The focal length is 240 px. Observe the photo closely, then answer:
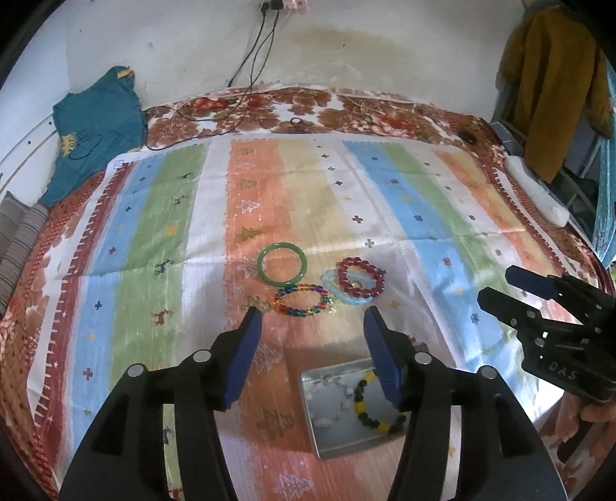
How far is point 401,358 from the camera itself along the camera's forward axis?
78mm

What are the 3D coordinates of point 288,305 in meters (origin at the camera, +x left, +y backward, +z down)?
(0.032, -0.311, 0.069)

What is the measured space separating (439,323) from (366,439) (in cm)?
19.6

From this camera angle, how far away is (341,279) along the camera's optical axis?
1.123 feet

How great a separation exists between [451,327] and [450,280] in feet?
0.304

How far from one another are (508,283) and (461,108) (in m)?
1.200

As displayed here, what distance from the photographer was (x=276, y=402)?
22.7 cm

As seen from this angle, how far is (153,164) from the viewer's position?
49.1 centimetres

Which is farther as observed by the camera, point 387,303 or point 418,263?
point 418,263

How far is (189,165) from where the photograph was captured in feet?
1.587

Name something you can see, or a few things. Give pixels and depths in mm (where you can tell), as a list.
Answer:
- pale bead bracelet (337, 401)
- green bangle (282, 263)
- striped cloth (154, 238): 347 mm
- dark red bead bracelet (360, 277)
- silver tin (320, 436): 206 mm
- black-and-yellow bead bracelet (367, 408)

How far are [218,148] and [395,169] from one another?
1.522 feet

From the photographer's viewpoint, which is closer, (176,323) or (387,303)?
(176,323)

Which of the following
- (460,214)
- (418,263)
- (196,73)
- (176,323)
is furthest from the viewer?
(196,73)

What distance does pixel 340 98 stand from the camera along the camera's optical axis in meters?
0.755

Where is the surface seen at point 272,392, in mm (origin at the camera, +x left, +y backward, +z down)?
(45, -234, 156)

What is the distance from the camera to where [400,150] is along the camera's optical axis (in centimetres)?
65.1

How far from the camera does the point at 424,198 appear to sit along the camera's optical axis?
1.643 feet
